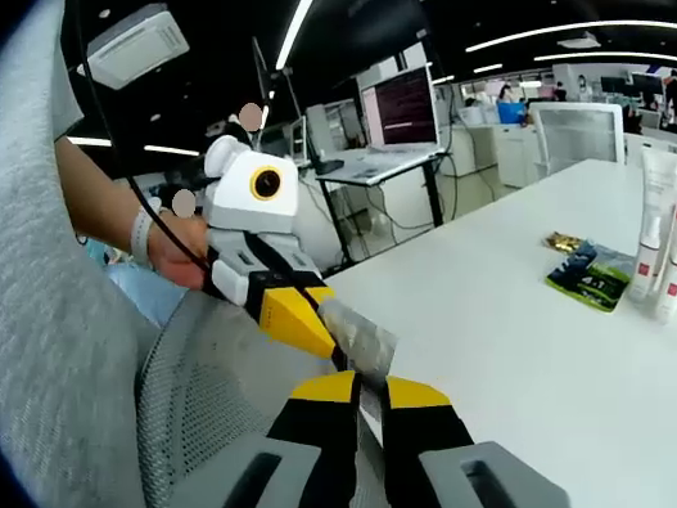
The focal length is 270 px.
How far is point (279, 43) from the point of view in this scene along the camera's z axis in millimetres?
2590

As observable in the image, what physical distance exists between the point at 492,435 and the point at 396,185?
1811 mm

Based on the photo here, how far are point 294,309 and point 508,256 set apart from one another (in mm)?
369

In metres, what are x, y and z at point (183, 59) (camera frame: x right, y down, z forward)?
(-1.894, -2.191, 2.157)

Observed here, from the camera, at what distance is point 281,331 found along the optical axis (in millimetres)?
142

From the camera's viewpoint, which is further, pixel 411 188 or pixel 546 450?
pixel 411 188

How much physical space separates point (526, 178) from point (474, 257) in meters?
2.493

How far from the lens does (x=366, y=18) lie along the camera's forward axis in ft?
1.700

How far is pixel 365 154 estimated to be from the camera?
34.83 inches

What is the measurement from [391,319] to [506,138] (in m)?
2.746

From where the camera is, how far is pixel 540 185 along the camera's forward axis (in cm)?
57.9

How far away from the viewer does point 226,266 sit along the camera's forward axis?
16.3 cm

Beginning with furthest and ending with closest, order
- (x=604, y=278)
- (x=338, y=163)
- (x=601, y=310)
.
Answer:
(x=338, y=163)
(x=604, y=278)
(x=601, y=310)

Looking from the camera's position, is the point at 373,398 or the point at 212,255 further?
the point at 212,255

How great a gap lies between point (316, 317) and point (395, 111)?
2.477 ft

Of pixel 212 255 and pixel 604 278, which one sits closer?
pixel 212 255

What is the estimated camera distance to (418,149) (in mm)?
696

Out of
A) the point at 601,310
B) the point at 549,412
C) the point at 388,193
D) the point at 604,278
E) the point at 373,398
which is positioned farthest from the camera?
the point at 388,193

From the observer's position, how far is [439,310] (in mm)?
326

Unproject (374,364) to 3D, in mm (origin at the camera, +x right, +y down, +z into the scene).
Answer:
(15, 49, 112)

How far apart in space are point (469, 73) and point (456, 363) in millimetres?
5995

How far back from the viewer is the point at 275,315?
14.4 centimetres

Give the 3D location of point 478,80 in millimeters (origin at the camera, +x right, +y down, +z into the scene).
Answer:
(2740, -3572, 4169)
